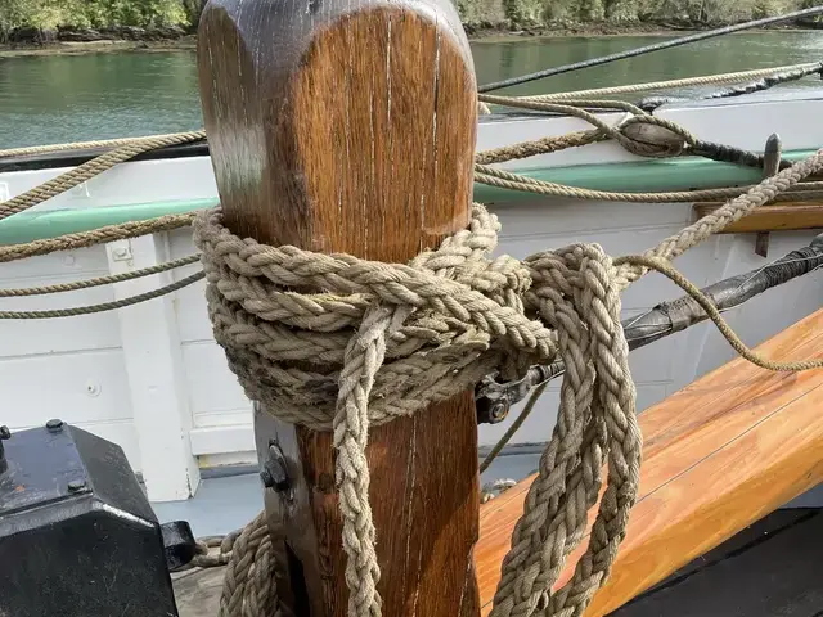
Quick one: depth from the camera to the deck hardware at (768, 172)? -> 331.1 cm.
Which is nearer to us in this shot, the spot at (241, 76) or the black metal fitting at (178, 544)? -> The spot at (241, 76).
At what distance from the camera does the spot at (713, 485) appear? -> 241.3 cm.
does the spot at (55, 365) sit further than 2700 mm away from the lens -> Yep.
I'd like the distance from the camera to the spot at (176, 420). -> 344.7 cm.
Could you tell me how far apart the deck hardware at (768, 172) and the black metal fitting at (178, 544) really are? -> 205.2 cm.
